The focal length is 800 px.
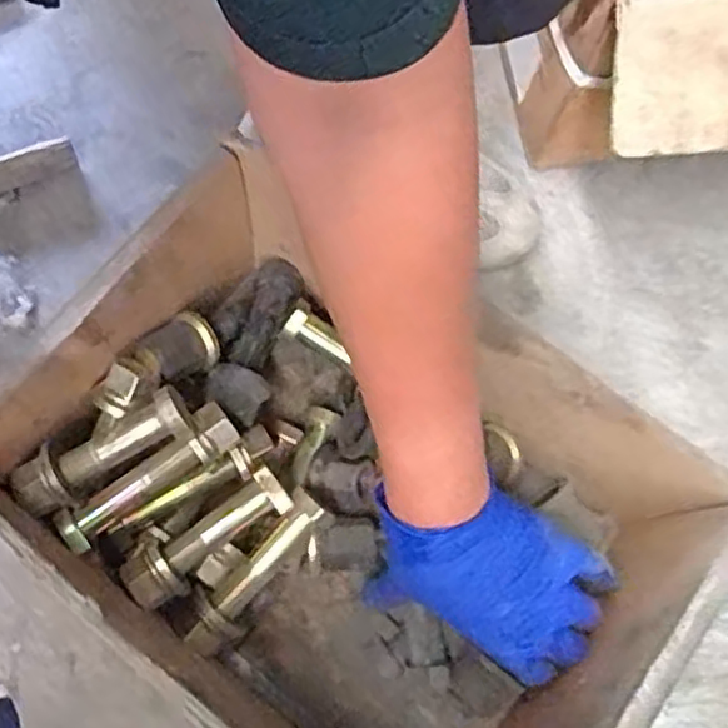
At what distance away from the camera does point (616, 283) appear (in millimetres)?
683

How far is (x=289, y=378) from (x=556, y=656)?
0.861 feet

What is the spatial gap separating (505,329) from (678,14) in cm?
22.8

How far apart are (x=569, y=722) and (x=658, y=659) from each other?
6.4 centimetres

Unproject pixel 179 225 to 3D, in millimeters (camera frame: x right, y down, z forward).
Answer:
(-114, -85, 481)

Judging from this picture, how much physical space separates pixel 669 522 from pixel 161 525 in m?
0.32

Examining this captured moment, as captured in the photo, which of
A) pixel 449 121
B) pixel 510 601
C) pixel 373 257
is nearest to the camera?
pixel 449 121

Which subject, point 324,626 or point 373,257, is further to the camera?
point 324,626

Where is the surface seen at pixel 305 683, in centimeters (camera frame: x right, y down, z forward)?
(-4.2, 21.9, 55.4)

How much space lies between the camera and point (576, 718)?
45.2 cm

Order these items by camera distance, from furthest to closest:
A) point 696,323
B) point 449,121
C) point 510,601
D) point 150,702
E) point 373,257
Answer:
point 696,323 → point 150,702 → point 510,601 → point 373,257 → point 449,121

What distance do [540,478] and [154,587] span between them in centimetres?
28.1

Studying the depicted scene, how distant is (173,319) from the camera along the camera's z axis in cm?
54.4

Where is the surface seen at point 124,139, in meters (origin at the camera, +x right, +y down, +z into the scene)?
(-0.212, -0.198, 0.684)

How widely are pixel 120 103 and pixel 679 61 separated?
0.45m

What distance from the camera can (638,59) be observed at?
20.83 inches

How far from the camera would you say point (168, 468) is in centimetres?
49.6

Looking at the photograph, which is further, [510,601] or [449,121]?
[510,601]

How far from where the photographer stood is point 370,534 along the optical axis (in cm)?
55.1

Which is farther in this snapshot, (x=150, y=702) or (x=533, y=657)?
(x=150, y=702)

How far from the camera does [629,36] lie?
0.53 metres

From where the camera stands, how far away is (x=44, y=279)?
0.63 meters

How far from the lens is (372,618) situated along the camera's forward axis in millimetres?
572
